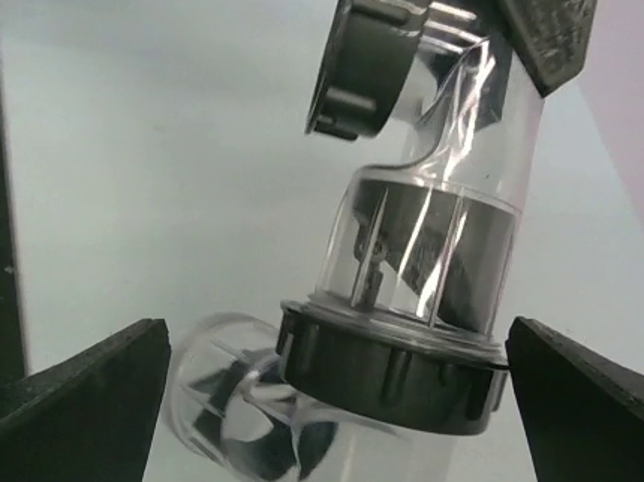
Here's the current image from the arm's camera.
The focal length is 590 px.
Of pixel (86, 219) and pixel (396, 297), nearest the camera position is pixel (396, 297).
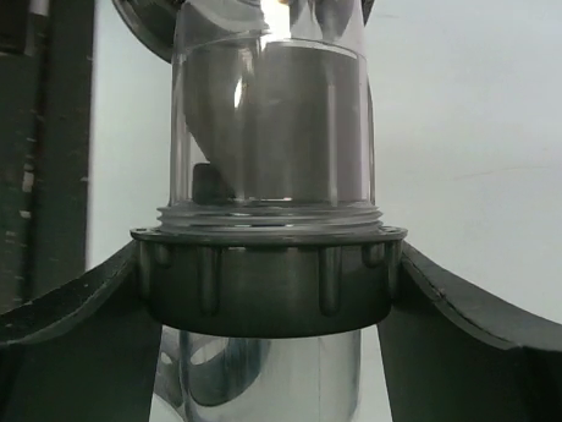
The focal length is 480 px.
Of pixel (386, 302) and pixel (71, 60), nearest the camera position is pixel (386, 302).
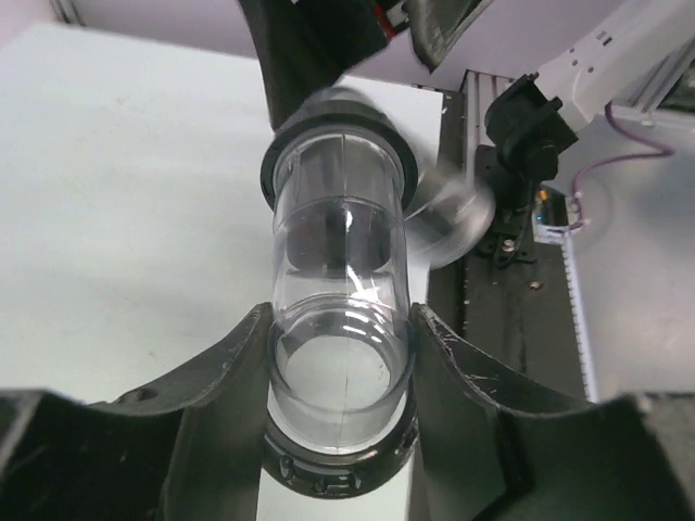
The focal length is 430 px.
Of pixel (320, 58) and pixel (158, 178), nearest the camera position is pixel (320, 58).
